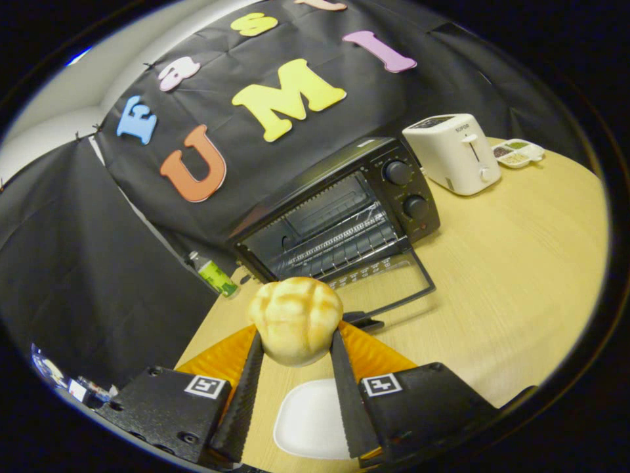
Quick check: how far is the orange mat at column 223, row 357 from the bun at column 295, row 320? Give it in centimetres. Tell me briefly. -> Close to 4.9 cm.
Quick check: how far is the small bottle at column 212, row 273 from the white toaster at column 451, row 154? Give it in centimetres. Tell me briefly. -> Close to 67.7 cm.
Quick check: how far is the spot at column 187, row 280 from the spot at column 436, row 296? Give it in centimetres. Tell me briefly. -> Close to 96.7 cm.
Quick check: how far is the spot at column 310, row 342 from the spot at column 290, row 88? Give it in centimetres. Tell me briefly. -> Close to 82.9 cm.
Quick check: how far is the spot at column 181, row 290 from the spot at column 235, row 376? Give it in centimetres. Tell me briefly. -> Close to 92.9 cm.
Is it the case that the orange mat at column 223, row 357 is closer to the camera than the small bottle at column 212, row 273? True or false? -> True.
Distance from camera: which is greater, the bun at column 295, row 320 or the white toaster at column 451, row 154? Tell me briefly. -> The white toaster sits farther back.
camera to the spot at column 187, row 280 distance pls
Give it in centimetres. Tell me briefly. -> That's 82.9 cm.
